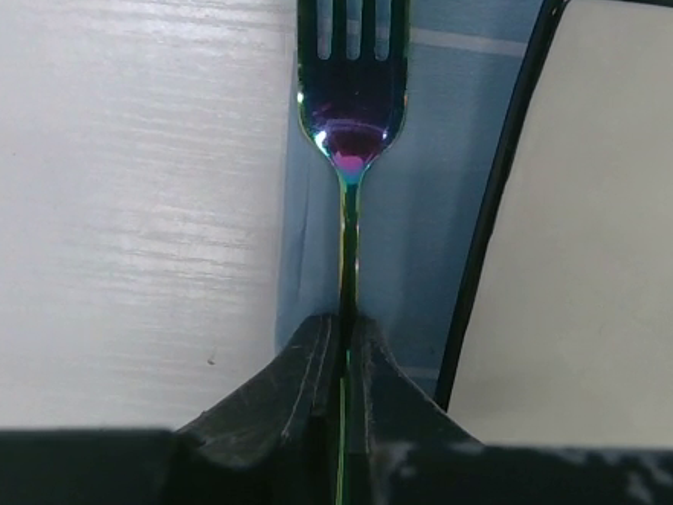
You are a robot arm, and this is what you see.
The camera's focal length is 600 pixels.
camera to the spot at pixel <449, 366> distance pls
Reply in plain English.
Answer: The scene depth at the spot at pixel <449, 366> is 0.153 metres.
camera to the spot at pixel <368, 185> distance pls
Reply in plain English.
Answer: The scene depth at the spot at pixel <368, 185> is 0.138 metres.
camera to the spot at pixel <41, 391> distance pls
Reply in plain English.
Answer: The scene depth at the spot at pixel <41, 391> is 0.159 metres.
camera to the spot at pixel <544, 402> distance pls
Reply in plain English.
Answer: The scene depth at the spot at pixel <544, 402> is 0.153 metres.
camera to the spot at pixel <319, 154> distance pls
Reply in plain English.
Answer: The scene depth at the spot at pixel <319, 154> is 0.135 metres.
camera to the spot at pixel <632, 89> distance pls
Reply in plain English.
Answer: The scene depth at the spot at pixel <632, 89> is 0.124 metres.
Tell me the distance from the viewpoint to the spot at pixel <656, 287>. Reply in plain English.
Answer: The range from the camera to the spot at pixel <656, 287> is 0.140 metres.
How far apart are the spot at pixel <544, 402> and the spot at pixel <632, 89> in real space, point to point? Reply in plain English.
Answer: From the spot at pixel <544, 402> to the spot at pixel <632, 89> it is 0.080 metres.
